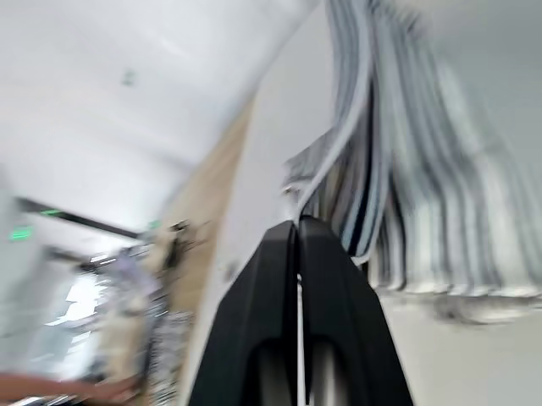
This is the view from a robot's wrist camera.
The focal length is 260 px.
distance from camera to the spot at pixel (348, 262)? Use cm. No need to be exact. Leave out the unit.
7
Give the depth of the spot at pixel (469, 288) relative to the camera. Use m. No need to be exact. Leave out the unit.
0.17
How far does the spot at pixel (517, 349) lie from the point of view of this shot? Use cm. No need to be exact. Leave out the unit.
15
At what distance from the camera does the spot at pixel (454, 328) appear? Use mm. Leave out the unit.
181
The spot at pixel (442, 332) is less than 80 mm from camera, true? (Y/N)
N
